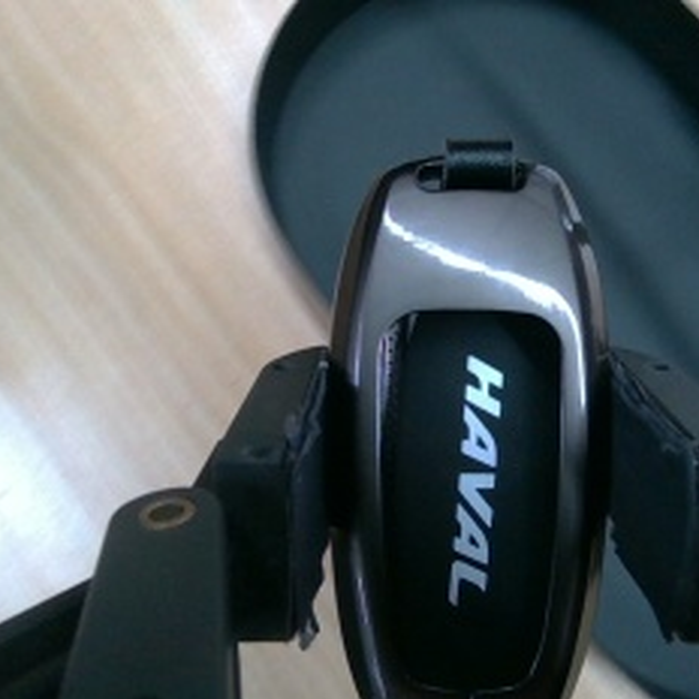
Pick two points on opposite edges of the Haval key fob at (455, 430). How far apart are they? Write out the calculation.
Physical size: about 3.3 cm
Opposite edges: (338, 430), (601, 430)
Size in pixels = 601 - 338 = 263 px
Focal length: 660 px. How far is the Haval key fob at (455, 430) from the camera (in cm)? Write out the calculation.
Distance = focal length * physical size / size in pixels = 660 * 3.3 / 263 = 8.3 cm
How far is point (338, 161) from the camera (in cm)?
23.9
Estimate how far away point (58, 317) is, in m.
0.235
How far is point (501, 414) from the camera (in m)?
0.084
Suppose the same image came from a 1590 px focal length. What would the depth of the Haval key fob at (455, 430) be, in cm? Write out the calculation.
Distance = focal length * physical size / size in pixels = 1590 * 3.3 / 263 = 20.0 cm
